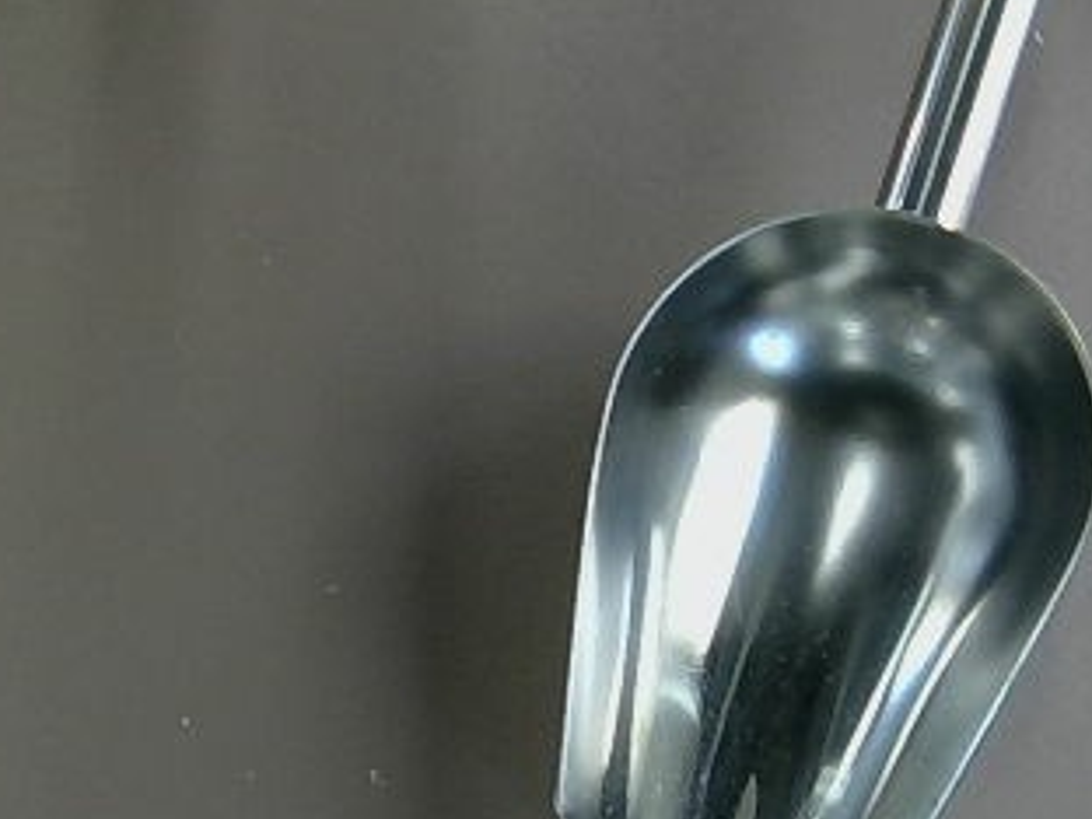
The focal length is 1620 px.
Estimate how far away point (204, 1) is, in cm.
38.2
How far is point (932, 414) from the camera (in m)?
0.331
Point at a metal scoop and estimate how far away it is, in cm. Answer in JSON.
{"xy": [841, 488], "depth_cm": 33.5}
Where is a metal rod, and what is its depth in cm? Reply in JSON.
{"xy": [988, 71], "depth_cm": 32.0}
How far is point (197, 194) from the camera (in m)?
0.375
